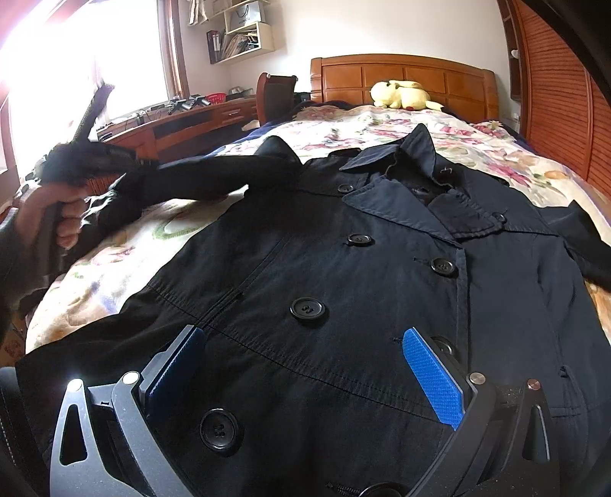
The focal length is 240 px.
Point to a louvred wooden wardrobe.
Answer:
[561,107]

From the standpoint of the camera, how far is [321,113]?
4.252ft

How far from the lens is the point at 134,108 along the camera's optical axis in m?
1.123

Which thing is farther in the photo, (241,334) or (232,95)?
(232,95)

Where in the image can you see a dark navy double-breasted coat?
(344, 275)

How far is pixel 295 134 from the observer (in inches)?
36.79

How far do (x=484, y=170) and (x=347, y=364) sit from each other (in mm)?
611

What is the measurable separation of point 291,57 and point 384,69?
79.6cm

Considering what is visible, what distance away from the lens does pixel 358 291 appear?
19.8 centimetres

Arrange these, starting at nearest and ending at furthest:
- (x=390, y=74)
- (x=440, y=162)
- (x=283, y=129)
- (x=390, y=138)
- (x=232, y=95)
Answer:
(x=440, y=162)
(x=390, y=138)
(x=283, y=129)
(x=390, y=74)
(x=232, y=95)

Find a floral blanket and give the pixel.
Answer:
[382, 126]

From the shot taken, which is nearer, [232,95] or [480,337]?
[480,337]

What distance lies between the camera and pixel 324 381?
0.448ft

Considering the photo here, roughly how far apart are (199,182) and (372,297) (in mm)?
271

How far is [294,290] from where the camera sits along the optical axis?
8.01 inches

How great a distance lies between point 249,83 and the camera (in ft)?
5.721

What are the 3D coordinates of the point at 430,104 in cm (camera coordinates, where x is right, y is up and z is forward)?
(76.6, 96.5, 109.3)

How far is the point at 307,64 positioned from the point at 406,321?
213.5 centimetres

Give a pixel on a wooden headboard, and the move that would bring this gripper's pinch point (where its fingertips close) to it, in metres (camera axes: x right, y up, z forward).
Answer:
(356, 78), offset (0.378, 1.391, 1.234)

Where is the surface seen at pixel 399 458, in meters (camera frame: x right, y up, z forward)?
(0.051, -0.107, 0.090)

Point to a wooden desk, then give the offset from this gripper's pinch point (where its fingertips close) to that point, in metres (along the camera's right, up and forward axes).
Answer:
(183,122), offset (-0.722, 0.858, 0.987)

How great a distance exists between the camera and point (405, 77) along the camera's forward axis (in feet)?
3.991
